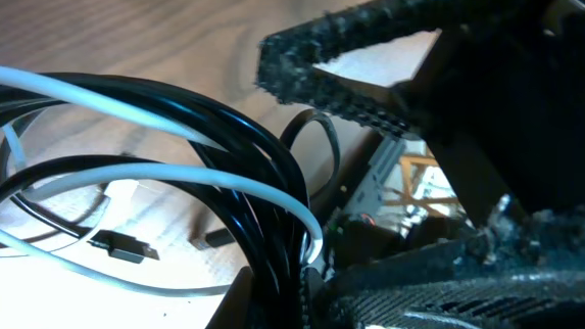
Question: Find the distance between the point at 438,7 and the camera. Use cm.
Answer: Approximately 8.9 cm

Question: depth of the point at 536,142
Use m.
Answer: Approximately 0.096 m

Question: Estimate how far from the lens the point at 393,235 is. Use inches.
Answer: Approximately 12.7 in

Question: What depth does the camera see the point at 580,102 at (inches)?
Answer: Approximately 3.3 in

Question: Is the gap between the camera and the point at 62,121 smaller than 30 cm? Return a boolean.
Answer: True

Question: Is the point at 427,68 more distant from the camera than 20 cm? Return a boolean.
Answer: False

